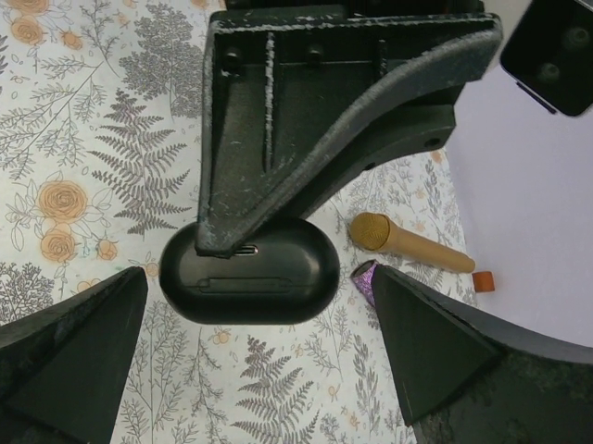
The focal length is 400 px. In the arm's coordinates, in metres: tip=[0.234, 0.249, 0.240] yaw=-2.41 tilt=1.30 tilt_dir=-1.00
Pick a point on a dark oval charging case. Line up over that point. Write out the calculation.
Dark oval charging case: at (271, 286)
Going straight down, the gripper lands at: (258, 275)
Gap right in the image ≈ -0.001 m
Gap up in the image ≈ -0.007 m
Image right, in the arm's axes = (cos(yaw), sin(yaw)) = (cos(-2.41), sin(-2.41)) = (-0.744, -0.668)
Image up, in the arm's axes = (-sin(yaw), cos(yaw)) = (0.668, -0.744)
Move = gap right × image right + gap up × image up = -0.001 × (-0.744, -0.668) + (-0.007) × (0.668, -0.744) = (-0.004, 0.006) m
New position = tip + move = (0.234, 0.249) + (-0.004, 0.006) = (0.230, 0.255) m
Length of the move = √((-0.004)² + 0.006²) = 0.007 m
Already lined up (within 0.02 m)? 0.007 < 0.02, so yes
